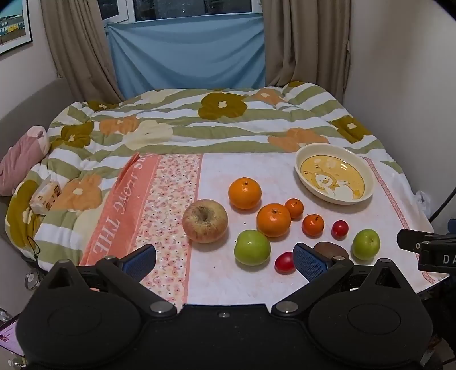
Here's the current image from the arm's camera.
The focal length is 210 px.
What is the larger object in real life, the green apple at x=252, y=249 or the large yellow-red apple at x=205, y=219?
large yellow-red apple
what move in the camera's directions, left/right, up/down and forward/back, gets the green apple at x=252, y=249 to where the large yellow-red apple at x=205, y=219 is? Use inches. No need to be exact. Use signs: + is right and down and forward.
(-3, -2, 1)
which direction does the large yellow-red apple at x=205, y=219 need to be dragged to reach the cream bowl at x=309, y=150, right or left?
right
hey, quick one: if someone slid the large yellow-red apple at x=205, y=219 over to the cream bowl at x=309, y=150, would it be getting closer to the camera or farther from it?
farther
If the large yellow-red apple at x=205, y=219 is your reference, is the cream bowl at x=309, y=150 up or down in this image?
up
